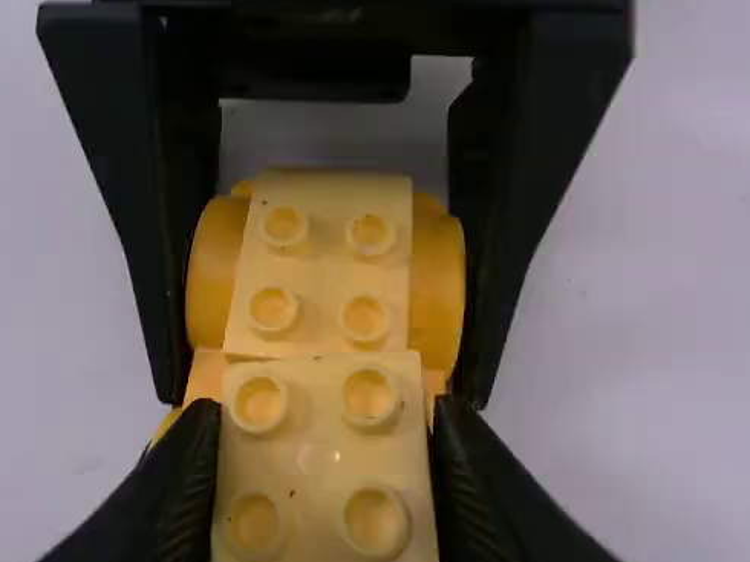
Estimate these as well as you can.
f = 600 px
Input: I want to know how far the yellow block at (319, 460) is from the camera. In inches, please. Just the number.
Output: 3.4
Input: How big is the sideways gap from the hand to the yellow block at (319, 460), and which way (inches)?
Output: left by 0.1
